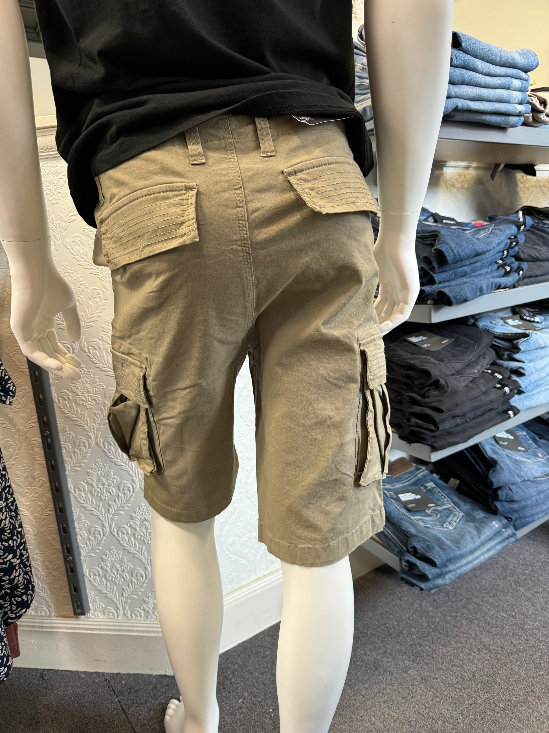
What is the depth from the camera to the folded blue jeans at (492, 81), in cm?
113.5
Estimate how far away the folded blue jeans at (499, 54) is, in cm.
116.7
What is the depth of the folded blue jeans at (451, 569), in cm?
132.0
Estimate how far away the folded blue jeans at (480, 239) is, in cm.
121.8
